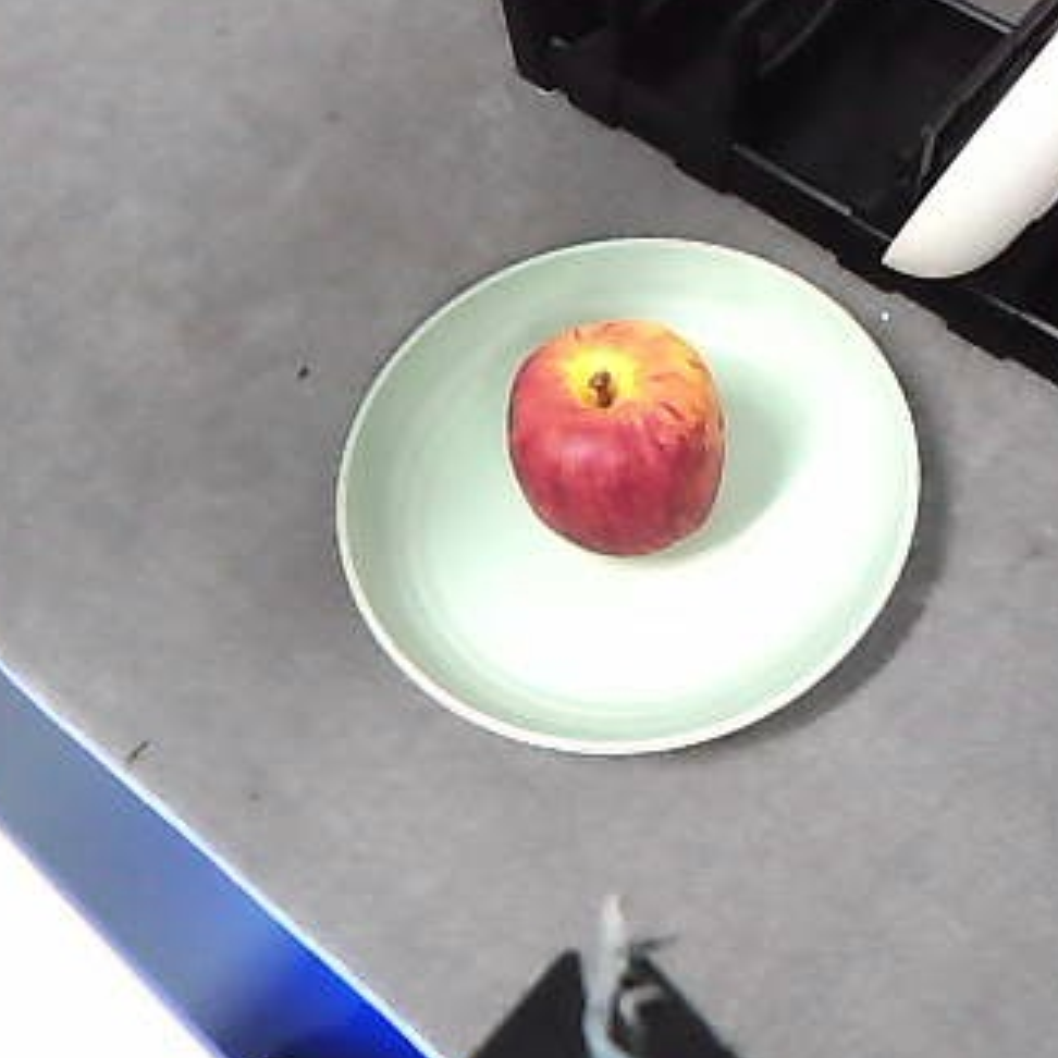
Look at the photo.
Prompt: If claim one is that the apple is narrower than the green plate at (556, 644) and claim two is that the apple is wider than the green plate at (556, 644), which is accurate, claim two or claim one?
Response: claim one

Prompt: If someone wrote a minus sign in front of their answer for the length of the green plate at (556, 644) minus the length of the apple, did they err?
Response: yes

